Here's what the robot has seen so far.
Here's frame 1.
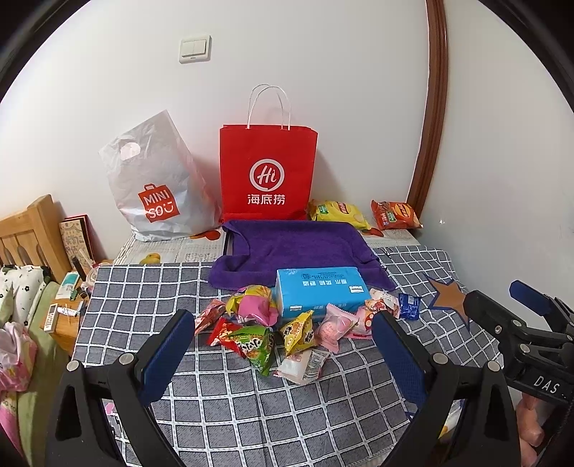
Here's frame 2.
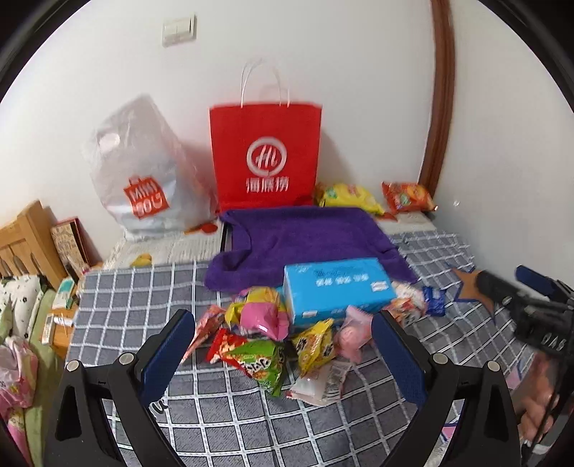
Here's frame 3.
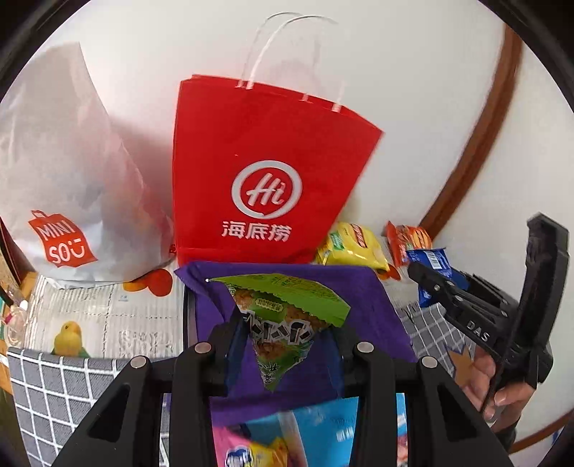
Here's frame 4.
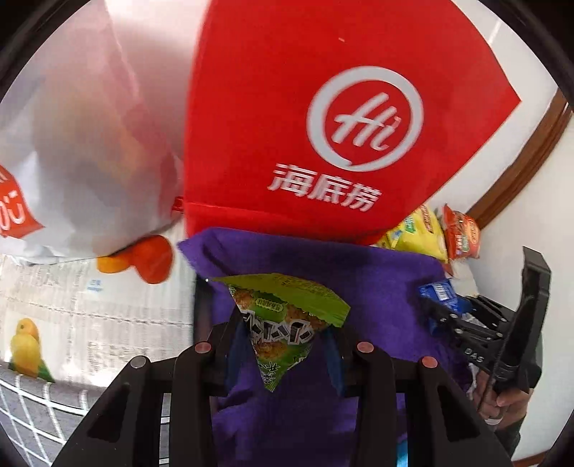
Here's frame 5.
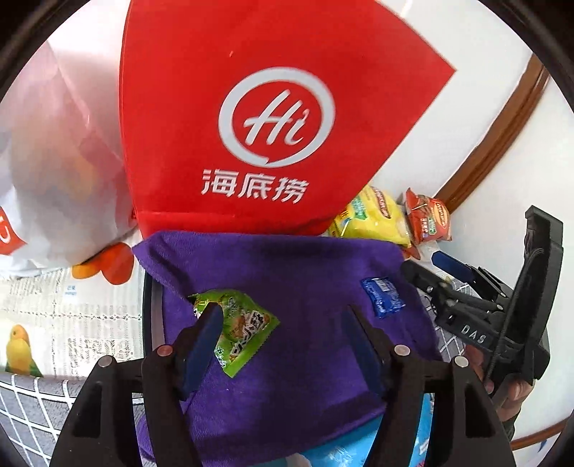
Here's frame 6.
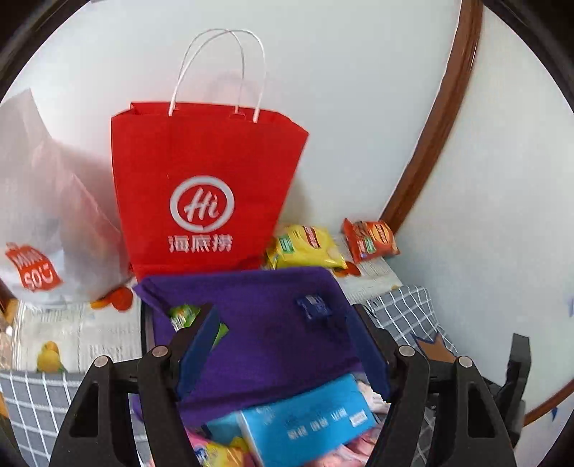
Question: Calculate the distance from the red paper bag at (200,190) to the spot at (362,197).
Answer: about 18.5 inches

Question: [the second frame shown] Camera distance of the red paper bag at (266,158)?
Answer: about 17.4 inches

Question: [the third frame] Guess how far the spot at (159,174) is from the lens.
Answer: about 12.3 inches

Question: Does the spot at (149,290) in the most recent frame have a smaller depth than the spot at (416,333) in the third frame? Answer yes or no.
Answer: yes

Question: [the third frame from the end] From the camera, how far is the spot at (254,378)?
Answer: about 5.8 inches

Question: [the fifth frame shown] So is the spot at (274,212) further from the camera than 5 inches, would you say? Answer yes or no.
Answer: yes

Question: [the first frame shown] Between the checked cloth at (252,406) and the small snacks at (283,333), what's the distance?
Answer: about 4.6 inches

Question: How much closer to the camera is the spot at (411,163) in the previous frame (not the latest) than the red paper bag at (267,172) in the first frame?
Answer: 4.8 inches

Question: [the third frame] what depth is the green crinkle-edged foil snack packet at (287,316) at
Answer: about 3.5 inches

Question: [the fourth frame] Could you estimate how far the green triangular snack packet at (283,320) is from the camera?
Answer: about 3.6 inches

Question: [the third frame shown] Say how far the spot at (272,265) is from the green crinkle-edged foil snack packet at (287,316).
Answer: about 9.9 inches

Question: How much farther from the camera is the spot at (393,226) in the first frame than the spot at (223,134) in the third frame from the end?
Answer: 21.9 inches

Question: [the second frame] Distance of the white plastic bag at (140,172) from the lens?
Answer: about 13.8 inches

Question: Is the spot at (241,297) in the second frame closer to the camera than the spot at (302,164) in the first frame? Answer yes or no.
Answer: yes

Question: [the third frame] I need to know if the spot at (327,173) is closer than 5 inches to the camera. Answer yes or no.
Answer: no

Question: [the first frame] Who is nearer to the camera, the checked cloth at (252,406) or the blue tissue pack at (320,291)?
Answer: the checked cloth

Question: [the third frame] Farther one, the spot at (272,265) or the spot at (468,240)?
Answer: the spot at (468,240)

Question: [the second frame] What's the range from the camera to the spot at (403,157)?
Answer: about 24.5 inches

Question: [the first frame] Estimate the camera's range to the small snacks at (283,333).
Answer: about 11.7 inches

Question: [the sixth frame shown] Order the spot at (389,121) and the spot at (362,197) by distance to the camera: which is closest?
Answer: the spot at (389,121)

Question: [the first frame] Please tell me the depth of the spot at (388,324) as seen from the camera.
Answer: about 3.6 inches

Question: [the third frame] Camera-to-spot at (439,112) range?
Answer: about 13.5 inches

